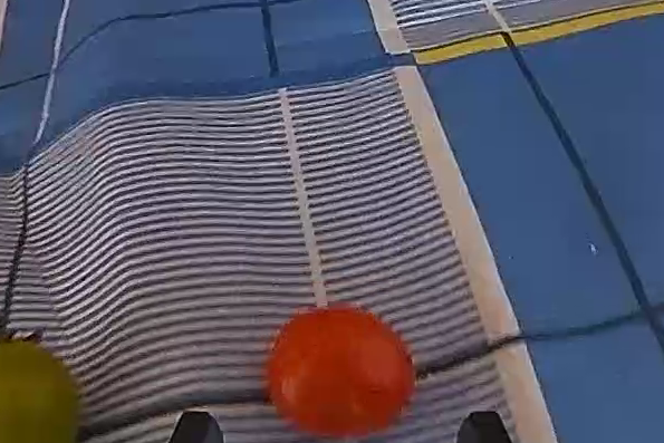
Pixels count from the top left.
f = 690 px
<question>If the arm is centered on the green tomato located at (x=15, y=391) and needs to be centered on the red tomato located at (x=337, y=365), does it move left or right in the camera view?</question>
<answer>right</answer>
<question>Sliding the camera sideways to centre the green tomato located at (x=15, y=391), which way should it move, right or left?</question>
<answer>left</answer>
